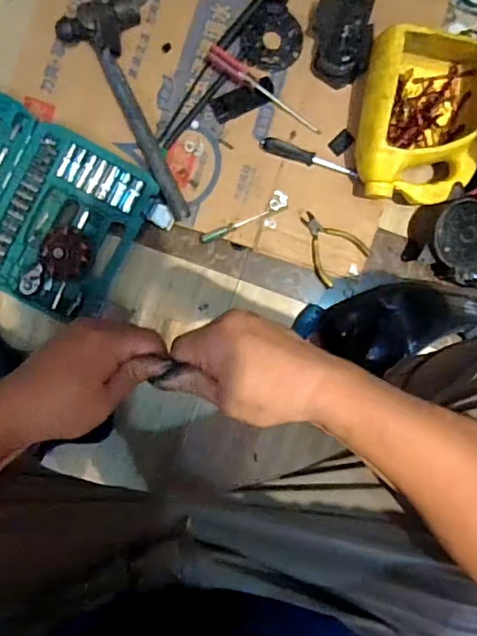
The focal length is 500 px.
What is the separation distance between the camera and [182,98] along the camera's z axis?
0.79 metres

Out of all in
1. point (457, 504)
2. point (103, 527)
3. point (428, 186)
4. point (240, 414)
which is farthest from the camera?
point (428, 186)

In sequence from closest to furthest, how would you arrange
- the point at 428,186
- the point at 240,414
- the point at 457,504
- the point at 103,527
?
the point at 457,504 → the point at 240,414 → the point at 103,527 → the point at 428,186

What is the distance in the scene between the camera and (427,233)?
744 mm

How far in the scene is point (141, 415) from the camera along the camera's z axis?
0.77 metres

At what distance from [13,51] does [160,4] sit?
235 millimetres

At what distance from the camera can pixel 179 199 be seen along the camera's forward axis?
75.0cm

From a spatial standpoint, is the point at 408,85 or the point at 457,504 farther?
the point at 408,85

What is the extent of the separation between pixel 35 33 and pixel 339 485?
78.5 cm

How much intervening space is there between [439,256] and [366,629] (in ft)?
1.69

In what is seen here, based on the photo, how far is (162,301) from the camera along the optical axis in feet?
2.56

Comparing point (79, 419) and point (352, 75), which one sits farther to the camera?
point (352, 75)

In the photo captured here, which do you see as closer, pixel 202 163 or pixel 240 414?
pixel 240 414

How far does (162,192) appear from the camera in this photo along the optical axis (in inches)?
29.96

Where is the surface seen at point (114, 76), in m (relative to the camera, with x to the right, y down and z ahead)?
(-0.183, -0.358, 0.762)

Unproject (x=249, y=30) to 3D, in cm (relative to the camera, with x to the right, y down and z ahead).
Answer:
(1.8, -44.0, 77.9)

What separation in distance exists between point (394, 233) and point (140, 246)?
0.40 metres

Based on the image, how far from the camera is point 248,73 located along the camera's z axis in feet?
2.50

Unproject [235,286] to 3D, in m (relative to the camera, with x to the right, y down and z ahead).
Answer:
(-0.004, -0.049, 0.789)

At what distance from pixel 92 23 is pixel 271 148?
31.1cm

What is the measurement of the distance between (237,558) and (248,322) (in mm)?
183

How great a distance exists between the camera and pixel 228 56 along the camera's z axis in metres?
0.76

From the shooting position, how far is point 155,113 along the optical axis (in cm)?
78.7
